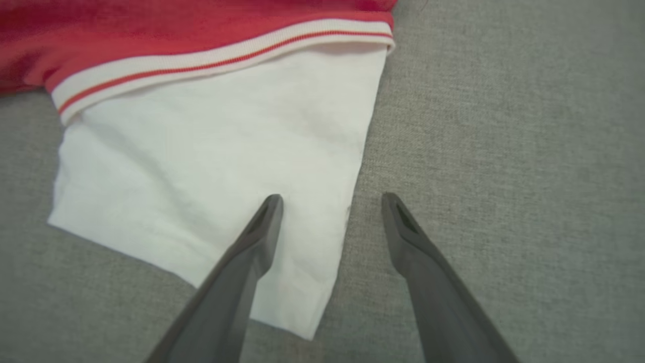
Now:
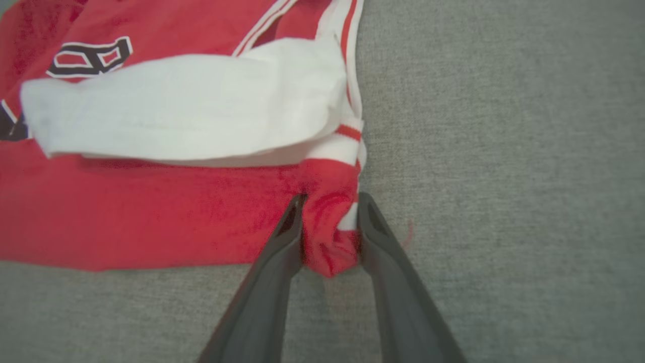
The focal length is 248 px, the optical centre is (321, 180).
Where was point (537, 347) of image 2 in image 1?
[595, 125]
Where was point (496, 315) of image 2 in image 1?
[570, 105]
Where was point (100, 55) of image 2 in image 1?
out of view
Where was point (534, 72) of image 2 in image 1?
out of view
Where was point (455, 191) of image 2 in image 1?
[543, 42]
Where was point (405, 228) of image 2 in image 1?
[512, 53]
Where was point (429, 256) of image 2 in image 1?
[528, 70]
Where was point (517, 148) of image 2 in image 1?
[577, 31]
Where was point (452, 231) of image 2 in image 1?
[542, 60]
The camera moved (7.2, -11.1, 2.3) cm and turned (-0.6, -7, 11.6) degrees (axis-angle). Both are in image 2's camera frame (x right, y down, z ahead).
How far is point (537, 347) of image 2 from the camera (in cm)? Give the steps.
Same point in image 1: (595, 125)
Lens distortion: too large to triangulate
Depth ≈ 7.6 cm
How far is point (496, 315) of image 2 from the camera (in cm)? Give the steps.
Same point in image 1: (570, 105)
Lens distortion: too large to triangulate
Depth ≈ 8.1 cm
